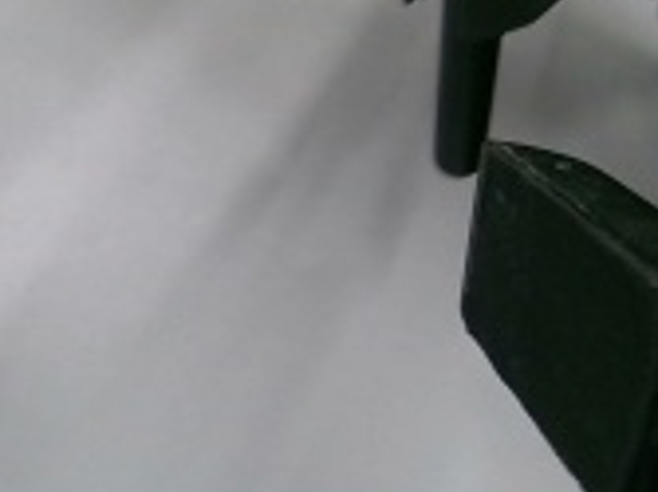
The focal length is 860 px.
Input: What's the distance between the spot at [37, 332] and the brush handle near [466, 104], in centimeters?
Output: 10.1 centimeters
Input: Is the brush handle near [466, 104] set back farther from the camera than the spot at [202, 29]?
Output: no
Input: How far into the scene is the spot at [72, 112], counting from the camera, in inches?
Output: 7.8 inches
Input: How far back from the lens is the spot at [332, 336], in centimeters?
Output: 22.5 centimeters
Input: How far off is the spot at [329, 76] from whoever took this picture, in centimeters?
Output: 26.0 centimeters
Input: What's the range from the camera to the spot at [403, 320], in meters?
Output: 0.242 meters
